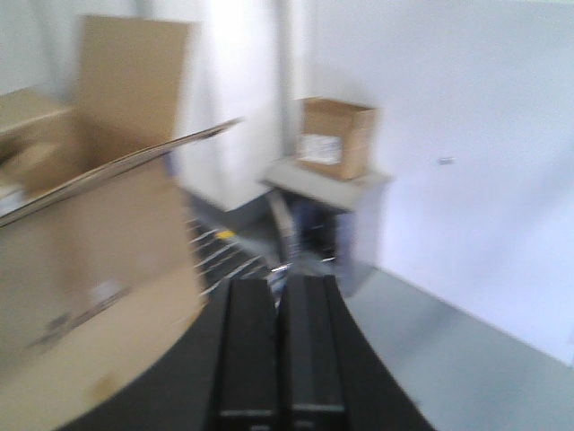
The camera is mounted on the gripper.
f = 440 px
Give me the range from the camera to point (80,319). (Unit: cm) 81.0cm
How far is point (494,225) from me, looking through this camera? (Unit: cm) 120.7cm
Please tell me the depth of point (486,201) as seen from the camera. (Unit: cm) 119.8cm
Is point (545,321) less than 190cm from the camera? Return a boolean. True
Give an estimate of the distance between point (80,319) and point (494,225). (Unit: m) 1.035m
